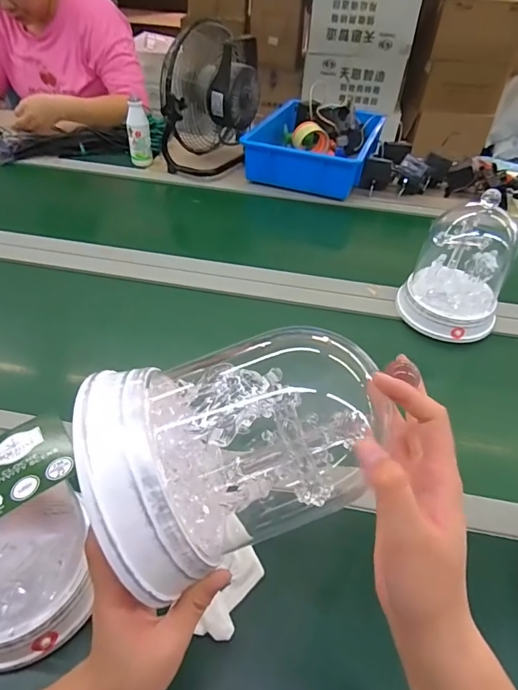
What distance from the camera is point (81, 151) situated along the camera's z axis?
1035 mm

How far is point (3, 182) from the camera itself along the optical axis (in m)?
1.332

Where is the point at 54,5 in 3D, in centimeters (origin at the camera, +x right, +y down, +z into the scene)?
(-50.7, -84.2, 109.0)

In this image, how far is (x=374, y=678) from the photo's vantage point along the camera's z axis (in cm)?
36.7

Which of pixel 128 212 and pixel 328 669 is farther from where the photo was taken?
pixel 128 212

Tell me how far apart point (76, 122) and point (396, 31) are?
202.9 centimetres

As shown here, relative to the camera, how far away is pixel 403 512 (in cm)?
22.2

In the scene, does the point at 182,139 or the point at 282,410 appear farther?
the point at 182,139

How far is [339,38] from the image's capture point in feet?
7.780

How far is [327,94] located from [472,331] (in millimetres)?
2396

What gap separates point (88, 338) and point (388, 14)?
7.381 ft

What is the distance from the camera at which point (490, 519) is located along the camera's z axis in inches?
19.26

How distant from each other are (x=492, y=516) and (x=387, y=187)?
76.2 centimetres

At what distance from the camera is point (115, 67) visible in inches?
45.69

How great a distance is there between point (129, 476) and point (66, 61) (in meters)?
1.311

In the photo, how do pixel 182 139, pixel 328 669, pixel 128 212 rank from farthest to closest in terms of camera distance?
pixel 128 212 > pixel 182 139 > pixel 328 669

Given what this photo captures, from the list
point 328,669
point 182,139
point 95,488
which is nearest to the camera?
point 95,488

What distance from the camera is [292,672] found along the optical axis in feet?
1.257

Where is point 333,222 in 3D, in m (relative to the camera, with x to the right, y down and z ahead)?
(0.172, -0.286, 1.024)

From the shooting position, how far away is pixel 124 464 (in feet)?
0.769

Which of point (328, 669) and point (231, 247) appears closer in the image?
point (328, 669)

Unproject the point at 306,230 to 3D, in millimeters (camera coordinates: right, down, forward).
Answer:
(113, -273, 1050)

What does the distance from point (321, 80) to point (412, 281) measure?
7.638 ft
